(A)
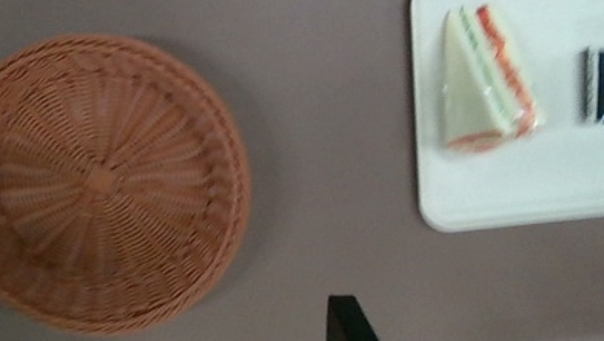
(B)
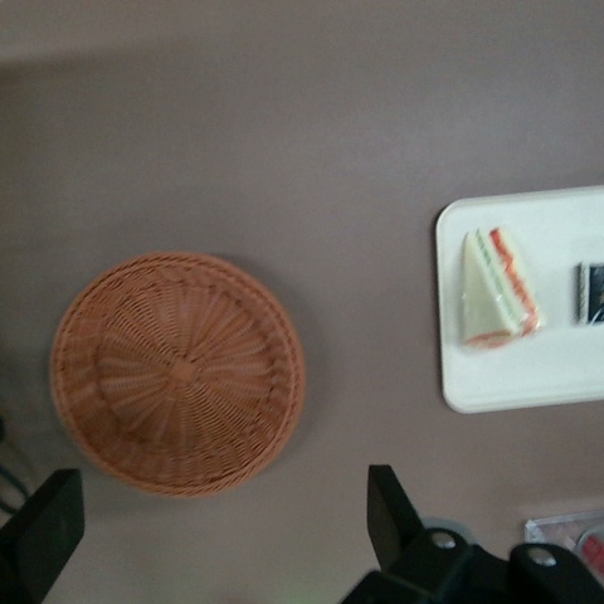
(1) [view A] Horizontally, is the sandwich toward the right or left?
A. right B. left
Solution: A
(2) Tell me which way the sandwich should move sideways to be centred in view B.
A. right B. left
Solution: B
